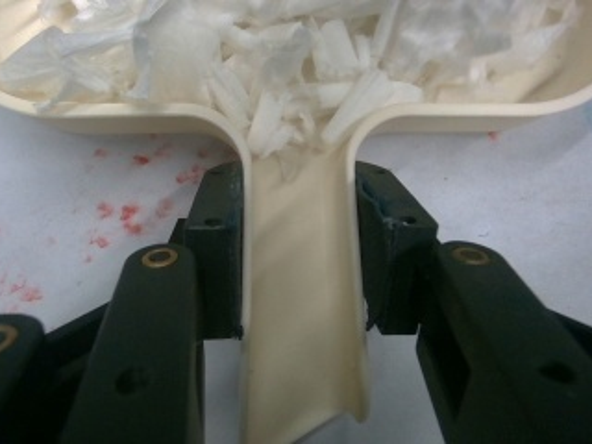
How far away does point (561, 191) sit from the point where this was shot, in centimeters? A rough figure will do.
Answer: 12cm
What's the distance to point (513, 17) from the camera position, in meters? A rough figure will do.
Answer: 0.11m
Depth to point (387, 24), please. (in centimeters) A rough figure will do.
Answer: 10cm
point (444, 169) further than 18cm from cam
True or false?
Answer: False
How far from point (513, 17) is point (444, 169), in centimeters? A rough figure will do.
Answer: 4cm
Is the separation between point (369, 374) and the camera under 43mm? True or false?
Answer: False
